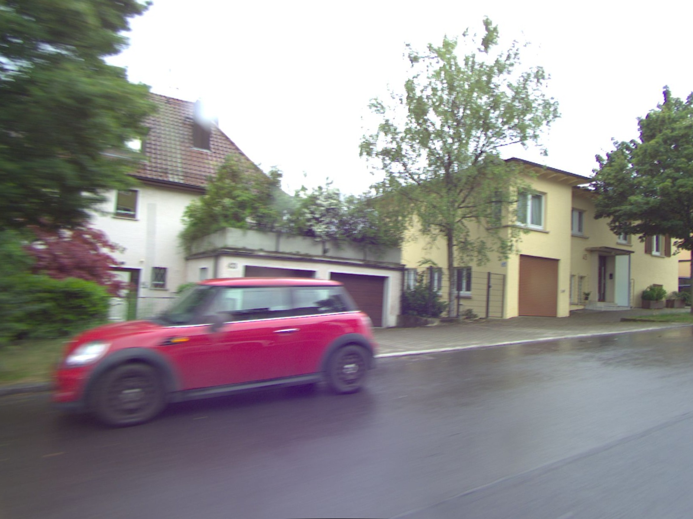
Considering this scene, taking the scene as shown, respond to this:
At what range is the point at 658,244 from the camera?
2346 cm

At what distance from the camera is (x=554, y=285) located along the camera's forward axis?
58.1 ft

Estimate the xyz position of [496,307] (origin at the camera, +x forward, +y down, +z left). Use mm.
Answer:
(16475, 1775, -5777)

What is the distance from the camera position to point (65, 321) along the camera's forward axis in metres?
9.18

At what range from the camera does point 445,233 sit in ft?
52.6

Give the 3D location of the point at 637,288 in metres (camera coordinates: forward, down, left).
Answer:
(22.16, 1.44, -14.96)

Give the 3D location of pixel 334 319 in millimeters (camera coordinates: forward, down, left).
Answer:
(5270, 714, 146)

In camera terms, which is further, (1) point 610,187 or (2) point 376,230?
(1) point 610,187

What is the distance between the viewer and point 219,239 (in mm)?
13231

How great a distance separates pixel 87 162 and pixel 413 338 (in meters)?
7.34

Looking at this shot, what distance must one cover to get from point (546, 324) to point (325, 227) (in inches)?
292

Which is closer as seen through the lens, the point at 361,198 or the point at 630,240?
the point at 361,198

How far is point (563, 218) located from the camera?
58.9 feet

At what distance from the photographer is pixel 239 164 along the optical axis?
14.0 meters

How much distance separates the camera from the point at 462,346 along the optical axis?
8752 millimetres

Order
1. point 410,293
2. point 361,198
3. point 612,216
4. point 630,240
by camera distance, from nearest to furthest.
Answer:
point 361,198
point 410,293
point 612,216
point 630,240

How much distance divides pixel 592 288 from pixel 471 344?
46.1 feet

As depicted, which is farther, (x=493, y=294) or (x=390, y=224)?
(x=493, y=294)

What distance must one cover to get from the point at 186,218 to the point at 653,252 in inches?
939

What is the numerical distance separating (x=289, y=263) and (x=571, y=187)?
45.9ft

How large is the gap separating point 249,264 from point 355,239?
3788mm

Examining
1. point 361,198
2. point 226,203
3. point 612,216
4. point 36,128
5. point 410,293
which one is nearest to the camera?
point 36,128

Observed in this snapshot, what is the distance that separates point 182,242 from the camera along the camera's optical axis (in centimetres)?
1779
